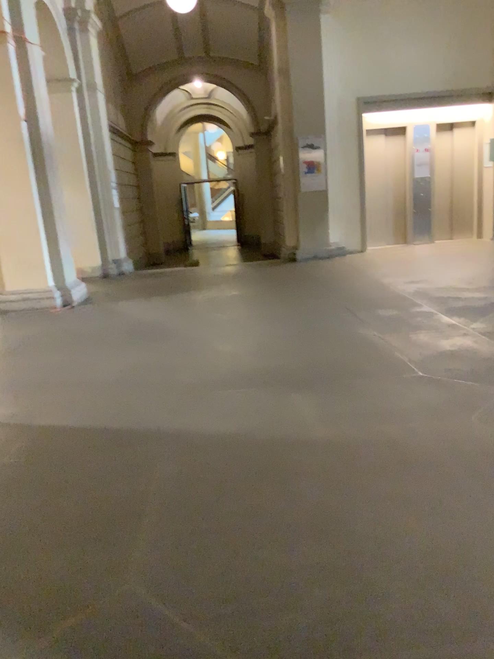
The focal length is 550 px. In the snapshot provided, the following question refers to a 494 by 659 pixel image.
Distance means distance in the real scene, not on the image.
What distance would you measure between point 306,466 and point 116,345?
2707 millimetres

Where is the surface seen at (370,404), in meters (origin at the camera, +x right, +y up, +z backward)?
(0.71, -0.47, -3.11)

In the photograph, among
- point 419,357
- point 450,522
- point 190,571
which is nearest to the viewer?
point 190,571

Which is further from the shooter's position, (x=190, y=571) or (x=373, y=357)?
(x=373, y=357)

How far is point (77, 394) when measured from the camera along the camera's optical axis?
3664 mm

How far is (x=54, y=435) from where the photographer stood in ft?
9.96

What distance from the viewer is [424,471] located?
2332 millimetres

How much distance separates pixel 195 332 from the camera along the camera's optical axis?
4.95 m

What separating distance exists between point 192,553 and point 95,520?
485 mm

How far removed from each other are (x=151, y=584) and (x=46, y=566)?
0.42m

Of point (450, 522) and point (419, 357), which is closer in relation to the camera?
point (450, 522)

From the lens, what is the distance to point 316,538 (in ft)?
6.41

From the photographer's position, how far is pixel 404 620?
1.56 meters

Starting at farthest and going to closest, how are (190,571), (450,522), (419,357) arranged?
(419,357), (450,522), (190,571)

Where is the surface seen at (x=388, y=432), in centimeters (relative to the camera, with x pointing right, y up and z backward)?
(71, -55, -273)

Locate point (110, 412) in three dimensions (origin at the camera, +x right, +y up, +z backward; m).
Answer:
(-0.82, -0.54, -3.31)

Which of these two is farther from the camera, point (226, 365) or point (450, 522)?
point (226, 365)

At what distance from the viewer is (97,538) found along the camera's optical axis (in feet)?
6.74

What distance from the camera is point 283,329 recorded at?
4820 millimetres

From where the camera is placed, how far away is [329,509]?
2.12 m

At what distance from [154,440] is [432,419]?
1.46 m

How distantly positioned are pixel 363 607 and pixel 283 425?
4.48 ft

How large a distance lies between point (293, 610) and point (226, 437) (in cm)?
128
